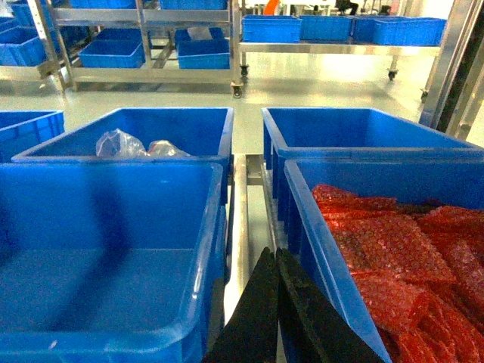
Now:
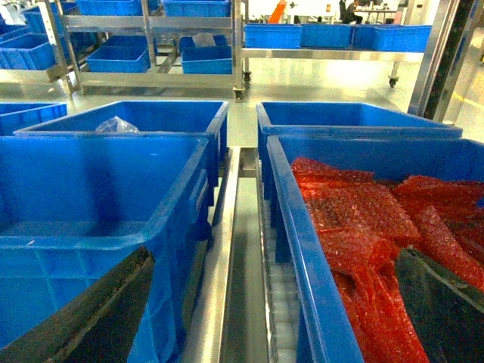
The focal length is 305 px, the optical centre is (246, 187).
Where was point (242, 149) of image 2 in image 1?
[247, 156]
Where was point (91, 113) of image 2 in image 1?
[91, 126]
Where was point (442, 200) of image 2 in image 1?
[470, 231]
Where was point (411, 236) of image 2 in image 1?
[446, 279]
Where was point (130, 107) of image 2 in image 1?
[130, 115]
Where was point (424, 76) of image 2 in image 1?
[439, 85]
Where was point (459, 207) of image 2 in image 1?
out of view
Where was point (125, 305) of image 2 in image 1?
on the gripper
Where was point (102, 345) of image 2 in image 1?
on the gripper
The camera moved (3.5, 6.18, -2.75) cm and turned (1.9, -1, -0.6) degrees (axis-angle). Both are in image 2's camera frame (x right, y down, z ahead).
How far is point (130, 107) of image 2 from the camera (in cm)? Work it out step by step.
Match in image 1: (130, 115)
Lens distortion: small
With the camera's turn undone = (130, 115) rotated by (-1.9, 1, 0.6) degrees = (138, 125)
Disparity in y = 125 − 107 = 18 px
Pixels from centre = 125 − 187 = -62 px
Depth = (focal length × move down − pixels from centre × move ahead) / disparity = (305 × 6.18 − (-62) × (-2.75)) / 18 = (1884.9 − 170.5) / 18 = 1714.4 / 18 = 95.2 cm
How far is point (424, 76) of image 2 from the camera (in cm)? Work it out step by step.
Match in image 1: (439, 85)
Lens distortion: small
With the camera's turn undone = (439, 85) rotated by (-1.9, 1, 0.6) degrees = (445, 97)
Disparity in x = 445 − 424 = 21 px
Pixels from centre = 445 − 246 = 199 px
Depth = (focal length × move right − pixels from centre × move ahead) / disparity = (305 × 3.5 − 199 × (-2.75)) / 21 = (1067.5 − (-547.25)) / 21 = 1614.75 / 21 = 76.9 cm
